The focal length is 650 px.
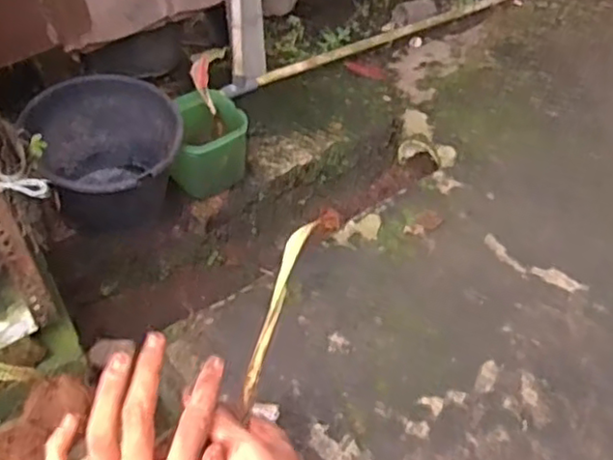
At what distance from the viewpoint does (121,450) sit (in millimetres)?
406

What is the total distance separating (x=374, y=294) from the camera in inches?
46.41

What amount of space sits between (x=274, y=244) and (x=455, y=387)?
577mm

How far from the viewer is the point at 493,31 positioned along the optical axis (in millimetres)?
1809

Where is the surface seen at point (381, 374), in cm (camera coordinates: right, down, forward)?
(12.2, 23.6, 106.4)

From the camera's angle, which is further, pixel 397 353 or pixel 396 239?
pixel 396 239

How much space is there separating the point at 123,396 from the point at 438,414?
713 mm

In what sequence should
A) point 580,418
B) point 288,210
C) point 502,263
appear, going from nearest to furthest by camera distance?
point 580,418, point 502,263, point 288,210

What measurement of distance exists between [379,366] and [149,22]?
0.83 m

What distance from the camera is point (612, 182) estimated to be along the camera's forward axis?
1.38 m

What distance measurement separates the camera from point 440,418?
3.340ft

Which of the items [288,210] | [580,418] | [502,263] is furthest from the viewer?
[288,210]

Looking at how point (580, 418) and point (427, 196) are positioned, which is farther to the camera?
point (427, 196)

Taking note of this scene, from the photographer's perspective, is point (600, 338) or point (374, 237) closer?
point (600, 338)

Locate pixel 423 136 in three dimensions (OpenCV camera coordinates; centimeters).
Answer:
(27.3, -21.7, 151.8)

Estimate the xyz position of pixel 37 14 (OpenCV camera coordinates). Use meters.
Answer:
(-0.504, -0.405, 1.222)

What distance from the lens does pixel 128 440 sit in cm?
40.7

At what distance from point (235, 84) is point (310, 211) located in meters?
0.34

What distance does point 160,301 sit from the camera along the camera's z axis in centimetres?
133.0

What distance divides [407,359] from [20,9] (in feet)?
3.07

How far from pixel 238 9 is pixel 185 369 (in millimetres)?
756

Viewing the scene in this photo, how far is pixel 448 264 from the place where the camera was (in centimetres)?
122.5

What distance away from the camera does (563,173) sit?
1.40 meters
